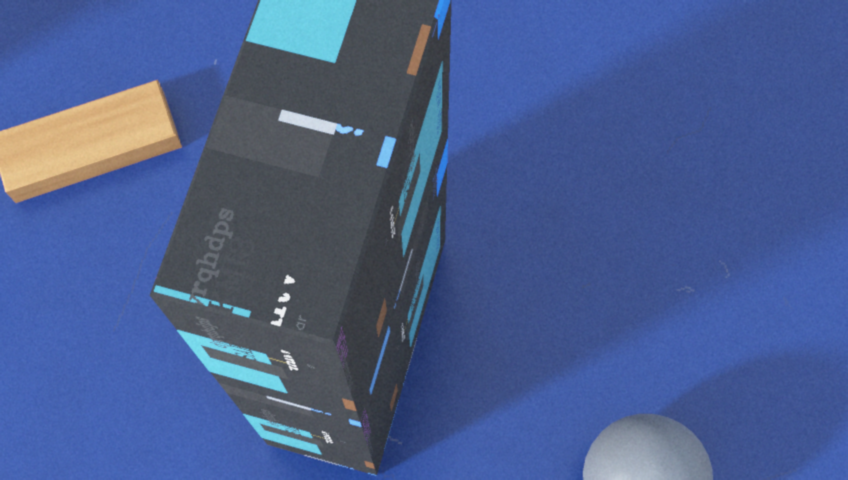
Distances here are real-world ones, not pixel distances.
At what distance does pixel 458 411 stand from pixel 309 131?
18.2 cm

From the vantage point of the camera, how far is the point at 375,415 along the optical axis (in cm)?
34.1

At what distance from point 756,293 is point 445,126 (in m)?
0.151

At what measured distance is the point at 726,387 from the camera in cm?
40.7

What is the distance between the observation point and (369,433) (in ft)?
1.107

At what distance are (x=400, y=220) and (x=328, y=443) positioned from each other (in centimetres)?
10.3

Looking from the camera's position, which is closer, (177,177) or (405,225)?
(405,225)

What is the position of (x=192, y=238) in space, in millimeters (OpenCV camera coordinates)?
(-45, 0, 238)

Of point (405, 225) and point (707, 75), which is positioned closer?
point (405, 225)

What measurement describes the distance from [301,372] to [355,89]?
6.4 centimetres

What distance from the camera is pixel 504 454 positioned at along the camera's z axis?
0.400 meters

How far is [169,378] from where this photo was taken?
409mm

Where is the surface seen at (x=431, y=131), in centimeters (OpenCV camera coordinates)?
(0.2, -2.6, 29.5)

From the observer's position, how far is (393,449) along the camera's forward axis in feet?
1.316

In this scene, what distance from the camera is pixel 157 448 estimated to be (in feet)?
1.318

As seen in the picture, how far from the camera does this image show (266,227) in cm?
23.8

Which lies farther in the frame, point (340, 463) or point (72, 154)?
point (72, 154)
